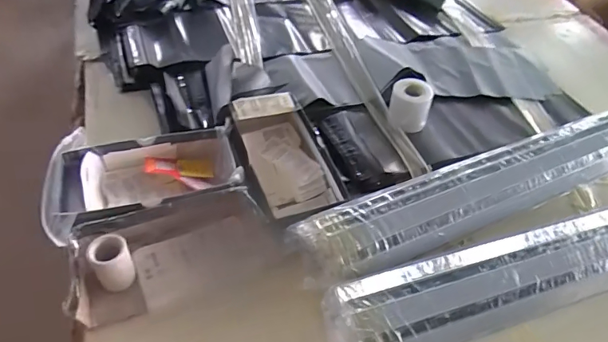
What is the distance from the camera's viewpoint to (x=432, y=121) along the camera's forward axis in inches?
32.38

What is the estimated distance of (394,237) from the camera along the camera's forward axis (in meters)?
0.524

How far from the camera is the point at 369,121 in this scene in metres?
0.769

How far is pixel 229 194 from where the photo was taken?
57.4 centimetres

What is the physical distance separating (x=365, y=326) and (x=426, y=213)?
17.2cm

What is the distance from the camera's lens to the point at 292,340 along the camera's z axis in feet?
1.620

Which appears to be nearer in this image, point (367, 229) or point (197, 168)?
point (367, 229)

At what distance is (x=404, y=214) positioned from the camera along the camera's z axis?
21.17 inches

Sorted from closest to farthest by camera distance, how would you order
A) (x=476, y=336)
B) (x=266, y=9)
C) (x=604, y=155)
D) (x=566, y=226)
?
1. (x=476, y=336)
2. (x=566, y=226)
3. (x=604, y=155)
4. (x=266, y=9)

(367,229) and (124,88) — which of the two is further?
(124,88)

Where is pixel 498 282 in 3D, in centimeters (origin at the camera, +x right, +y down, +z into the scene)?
(21.5, 12.4, 48.4)

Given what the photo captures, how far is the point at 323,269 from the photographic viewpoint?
1.671 feet

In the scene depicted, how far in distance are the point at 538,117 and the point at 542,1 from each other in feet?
2.220

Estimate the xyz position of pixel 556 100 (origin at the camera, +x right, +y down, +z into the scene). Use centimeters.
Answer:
(48.4, -13.4, 83.3)

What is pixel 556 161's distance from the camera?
0.622 metres

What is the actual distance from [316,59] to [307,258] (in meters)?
0.458

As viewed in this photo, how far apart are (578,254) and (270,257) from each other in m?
0.369

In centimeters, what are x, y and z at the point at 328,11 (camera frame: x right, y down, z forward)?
(5.5, -35.7, 99.4)

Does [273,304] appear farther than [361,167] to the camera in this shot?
No

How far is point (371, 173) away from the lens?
0.649m

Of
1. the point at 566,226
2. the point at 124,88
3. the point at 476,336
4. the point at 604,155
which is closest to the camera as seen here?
the point at 476,336

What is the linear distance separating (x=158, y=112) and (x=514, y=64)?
696mm

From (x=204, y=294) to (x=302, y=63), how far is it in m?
0.491
